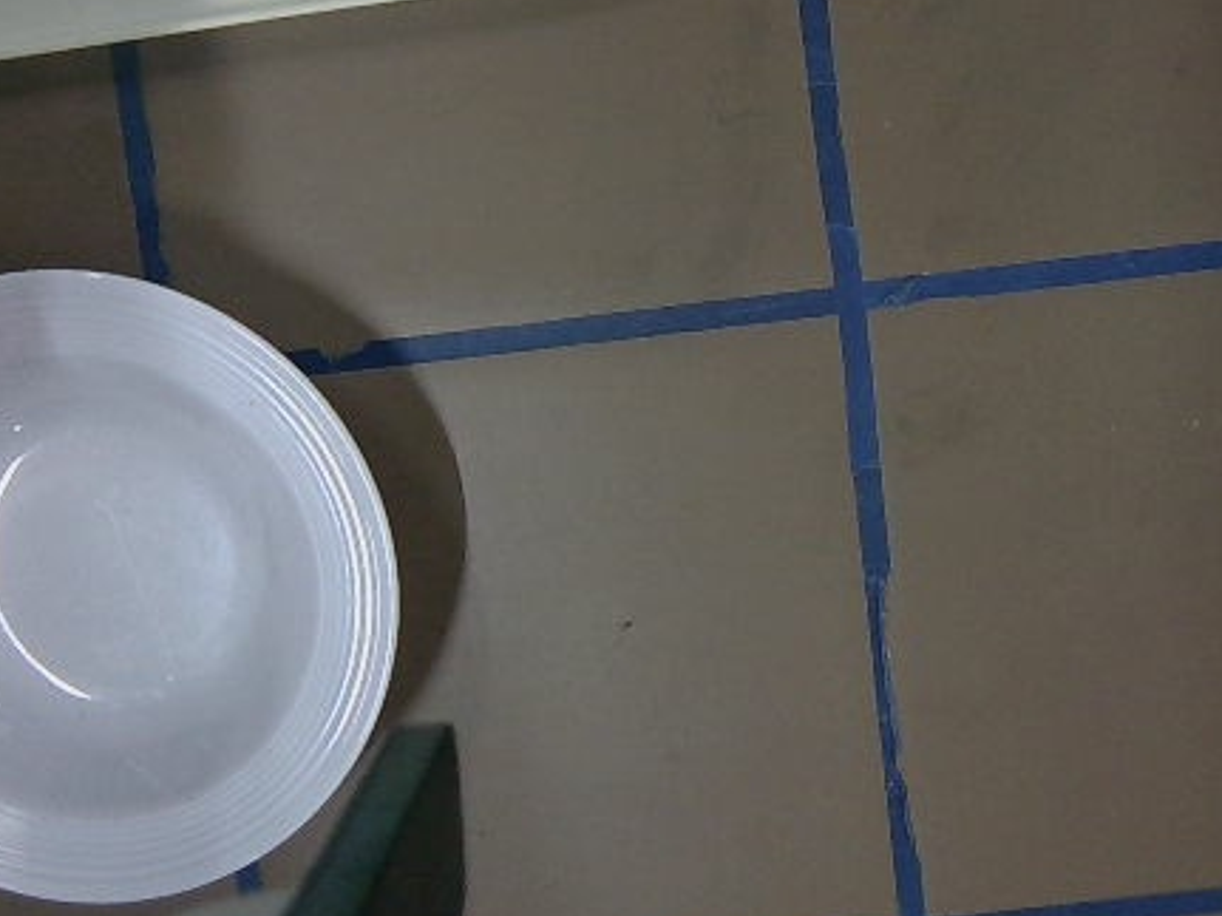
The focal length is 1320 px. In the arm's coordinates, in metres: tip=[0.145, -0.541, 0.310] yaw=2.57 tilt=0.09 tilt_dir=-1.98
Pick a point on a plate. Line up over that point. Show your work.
Plate: at (120, 562)
Going straight down, the gripper lands at: (804, 411)
Gap right in the image ≈ -0.250 m
Gap up in the image ≈ -0.049 m
Image right, in the arm's axes = (cos(yaw), sin(yaw)) = (cos(2.57), sin(2.57)) = (-0.841, 0.541)
Image up, in the arm's axes = (-sin(yaw), cos(yaw)) = (-0.541, -0.841)
Move = gap right * image right + gap up * image up = -0.250 * (-0.841, 0.541) + (-0.049) * (-0.541, -0.841) = (0.237, -0.094) m
New position = tip + move = (0.145, -0.541) + (0.237, -0.094) = (0.382, -0.635) m
Distance to move = sqrt(0.237^2 + (-0.094)^2) = 0.255 m
Lined up before moving (within 0.02 m)? 0.255 >= 0.02, so no
